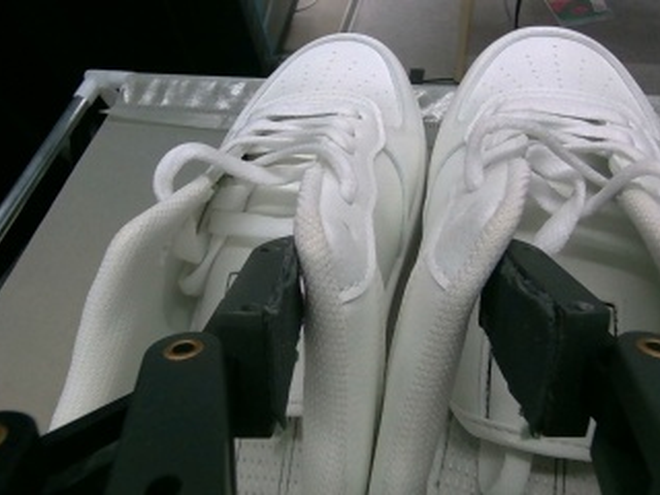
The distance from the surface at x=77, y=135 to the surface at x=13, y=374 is 160 mm.
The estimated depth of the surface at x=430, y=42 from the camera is 1358 mm.
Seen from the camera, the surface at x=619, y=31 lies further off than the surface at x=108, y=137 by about 934 mm.
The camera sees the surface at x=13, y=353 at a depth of 226 mm.
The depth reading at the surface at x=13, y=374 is 220 mm.
